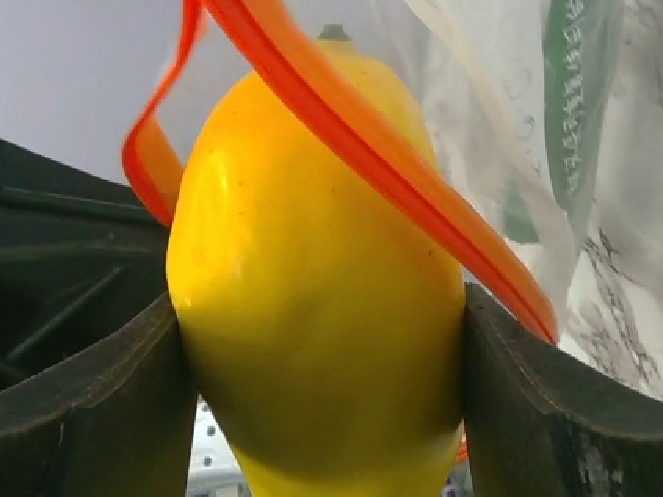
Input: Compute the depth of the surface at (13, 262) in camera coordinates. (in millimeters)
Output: 167
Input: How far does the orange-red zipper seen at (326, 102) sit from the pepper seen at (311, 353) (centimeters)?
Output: 4.5
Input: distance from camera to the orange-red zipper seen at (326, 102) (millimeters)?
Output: 100
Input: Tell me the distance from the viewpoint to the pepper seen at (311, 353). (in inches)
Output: 4.4
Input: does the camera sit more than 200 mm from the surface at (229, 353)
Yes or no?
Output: no
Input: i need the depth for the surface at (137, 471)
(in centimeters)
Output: 9.5
